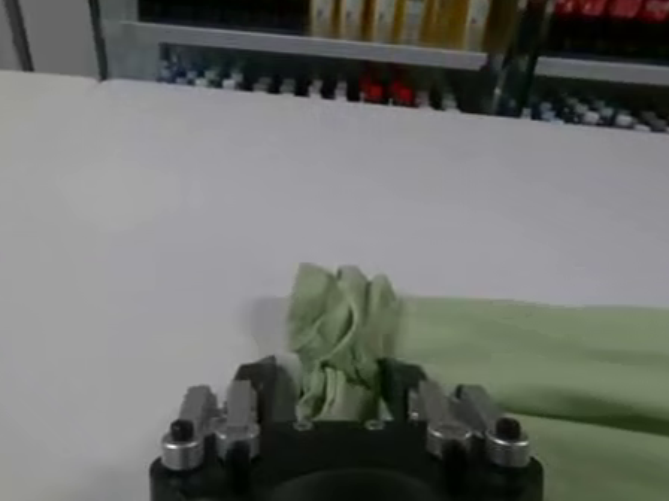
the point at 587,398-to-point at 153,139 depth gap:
196 millimeters
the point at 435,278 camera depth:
340 millimeters
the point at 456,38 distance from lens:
1220 millimeters
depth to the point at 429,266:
351 millimeters
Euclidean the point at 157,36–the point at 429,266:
1135 millimeters
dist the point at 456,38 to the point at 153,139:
978 millimeters
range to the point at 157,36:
1205 millimeters
